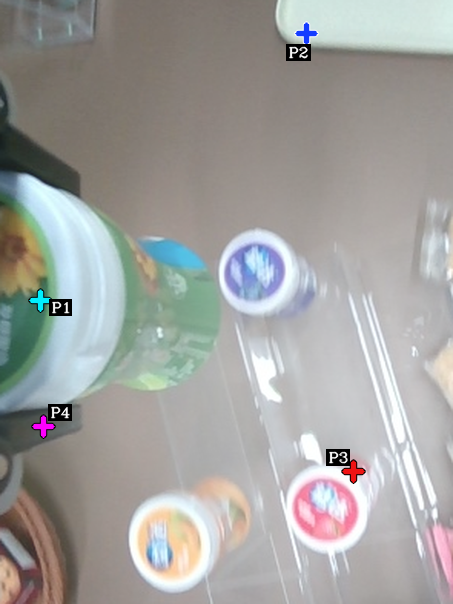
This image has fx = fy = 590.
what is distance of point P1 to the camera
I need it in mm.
Close to 124mm.
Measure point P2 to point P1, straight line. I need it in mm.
The distance is about 558mm.
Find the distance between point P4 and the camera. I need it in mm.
Depth: 127mm.
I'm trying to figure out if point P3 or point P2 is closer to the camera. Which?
Point P3 is closer.
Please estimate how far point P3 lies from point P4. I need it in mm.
Approximately 315mm.
